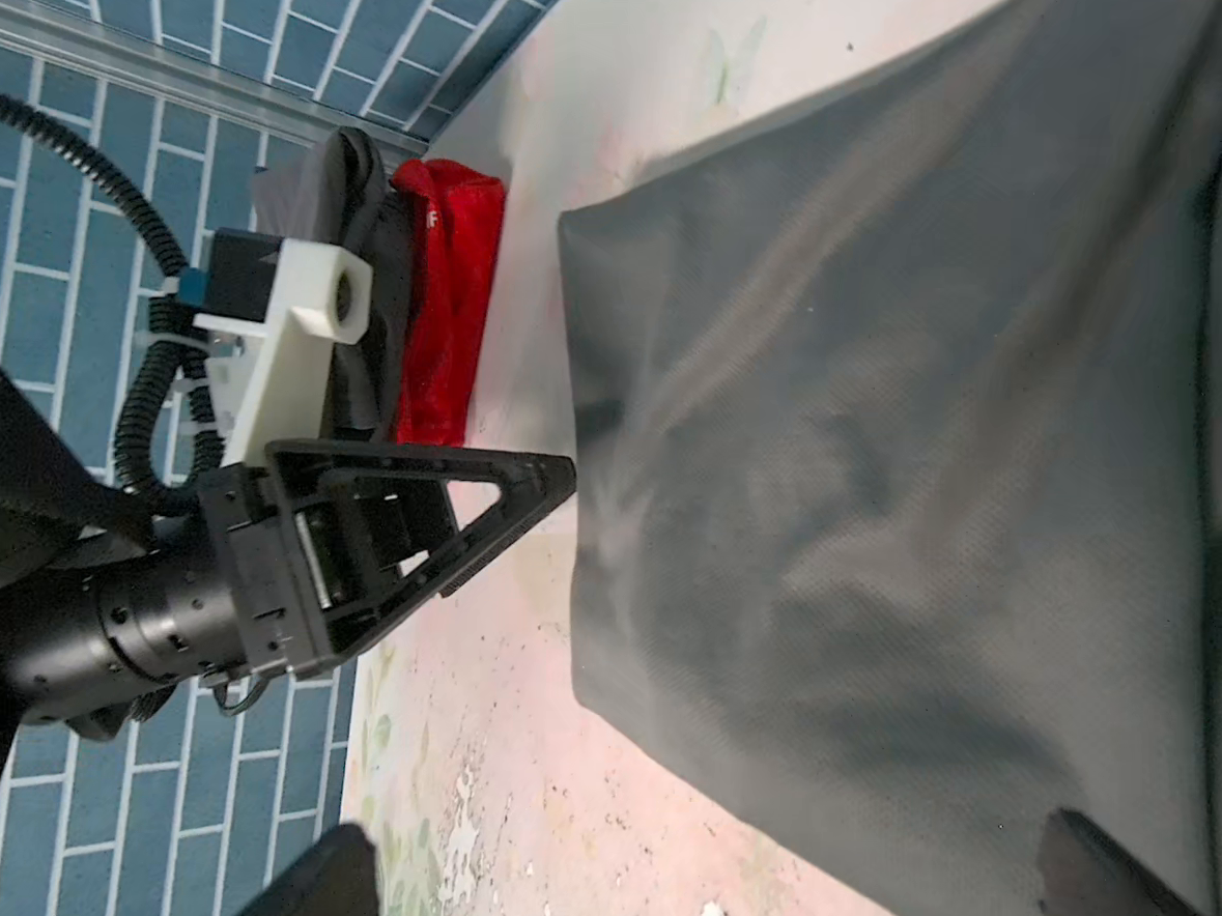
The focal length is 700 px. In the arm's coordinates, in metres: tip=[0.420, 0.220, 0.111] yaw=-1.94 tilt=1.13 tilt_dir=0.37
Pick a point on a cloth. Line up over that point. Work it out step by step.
Cloth: pixel (959, 521)
Spot straight below the gripper: (1042, 781)
Offset right in the picture ≈ -0.008 m
Offset up in the picture ≈ 0.052 m
Picture right, in the arm's axes = (cos(yaw), sin(yaw)) = (cos(-1.94), sin(-1.94)) = (-0.361, -0.933)
Picture up, in the arm's axes = (-sin(yaw), cos(yaw)) = (0.933, -0.361)
Move = offset right * picture right + offset up * picture up = -0.008 * (-0.361, -0.933) + 0.052 * (0.933, -0.361) = (0.051, -0.011) m
Goal = tip + move = (0.420, 0.220) + (0.051, -0.011) = (0.471, 0.209) m
Length of the move = sqrt(0.051^2 + (-0.011)^2) = 0.052 m
Already lined up (within 0.02 m)? 0.052 >= 0.02, so no
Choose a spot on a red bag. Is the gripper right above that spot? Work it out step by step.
Red bag: pixel (461, 198)
Spot straight below the gripper: (1042, 781)
Offset right in the picture ≈ -0.327 m
Offset up in the picture ≈ 0.294 m
Picture right, in the arm's axes = (cos(yaw), sin(yaw)) = (cos(-1.94), sin(-1.94)) = (-0.361, -0.933)
Picture up, in the arm's axes = (-sin(yaw), cos(yaw)) = (0.933, -0.361)
Move = offset right * picture right + offset up * picture up = -0.327 * (-0.361, -0.933) + 0.294 * (0.933, -0.361) = (0.392, 0.199) m
Goal = tip + move = (0.420, 0.220) + (0.392, 0.199) = (0.812, 0.419) m
Length of the move = sqrt(0.392^2 + 0.199^2) = 0.440 m
Lined up (within 0.02 m)? 0.440 >= 0.02, so no
